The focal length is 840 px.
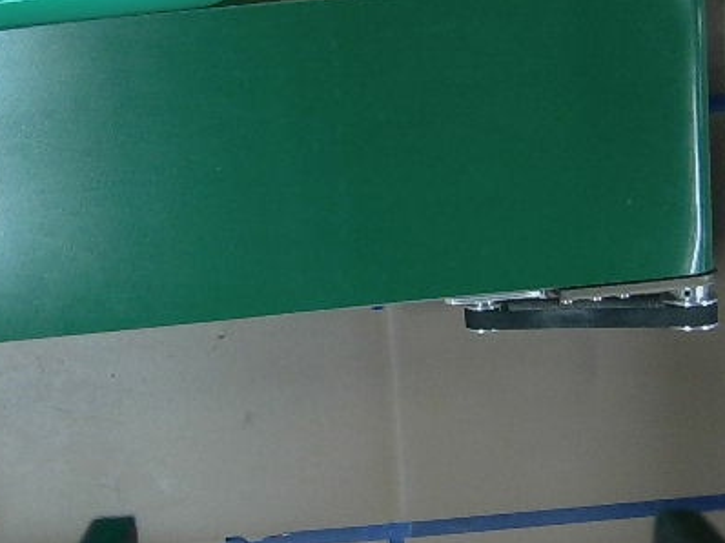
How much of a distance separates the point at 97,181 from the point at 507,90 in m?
0.198

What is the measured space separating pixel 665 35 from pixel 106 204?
0.275 meters

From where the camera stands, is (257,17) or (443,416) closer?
(257,17)

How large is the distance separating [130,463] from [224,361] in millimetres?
85

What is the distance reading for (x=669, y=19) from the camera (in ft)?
1.279

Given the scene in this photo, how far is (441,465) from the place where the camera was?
513 mm

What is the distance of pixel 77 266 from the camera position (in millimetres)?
400

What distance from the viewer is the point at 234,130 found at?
0.390 meters

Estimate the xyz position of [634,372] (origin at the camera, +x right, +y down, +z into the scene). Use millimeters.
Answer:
(160, 59, 506)

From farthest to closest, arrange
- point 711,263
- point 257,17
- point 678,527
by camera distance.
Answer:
point 711,263 > point 257,17 > point 678,527

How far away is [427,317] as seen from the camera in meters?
0.493

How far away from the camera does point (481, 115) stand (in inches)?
15.52

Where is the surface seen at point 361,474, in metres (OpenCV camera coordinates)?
(-0.001, 0.121, 0.512)

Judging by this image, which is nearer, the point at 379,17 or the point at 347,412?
the point at 379,17

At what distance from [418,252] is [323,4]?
125 mm

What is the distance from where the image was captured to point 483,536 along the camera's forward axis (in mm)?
524

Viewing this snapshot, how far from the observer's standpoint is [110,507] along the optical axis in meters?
0.510

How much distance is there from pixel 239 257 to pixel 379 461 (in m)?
0.176

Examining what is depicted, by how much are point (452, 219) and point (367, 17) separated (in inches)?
4.06

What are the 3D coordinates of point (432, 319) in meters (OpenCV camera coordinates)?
(0.041, 0.028, 0.493)

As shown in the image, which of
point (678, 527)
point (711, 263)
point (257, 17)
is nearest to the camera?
point (678, 527)

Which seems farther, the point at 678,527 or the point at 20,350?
the point at 20,350

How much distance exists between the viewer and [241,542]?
1.700ft
